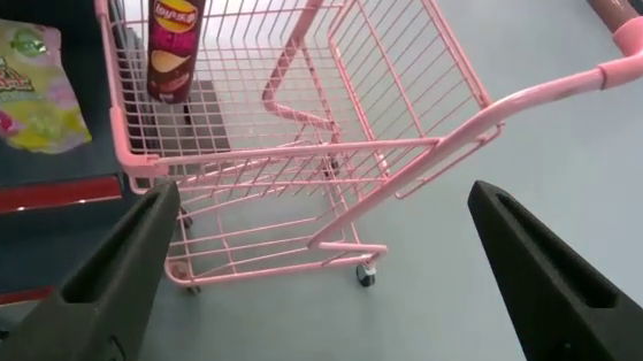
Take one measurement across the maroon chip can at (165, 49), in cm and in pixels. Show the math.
Physical span ≈ 6.1 cm
Endpoints: (148, 48), (196, 52)
Span in the image = sqrt((196 - 148)^2 + (52 - 48)^2) = 48 px
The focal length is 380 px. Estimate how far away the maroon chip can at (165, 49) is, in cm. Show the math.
Distance from the camera = focal length * physical span / span in the image = 380 * 6.1 / 48 = 48.3 cm
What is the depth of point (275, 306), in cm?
110.8
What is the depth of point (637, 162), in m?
1.724
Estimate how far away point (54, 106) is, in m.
0.542
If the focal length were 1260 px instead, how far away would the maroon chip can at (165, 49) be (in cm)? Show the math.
Distance from the camera = focal length * physical span / span in the image = 1260 * 6.1 / 48 = 160.1 cm
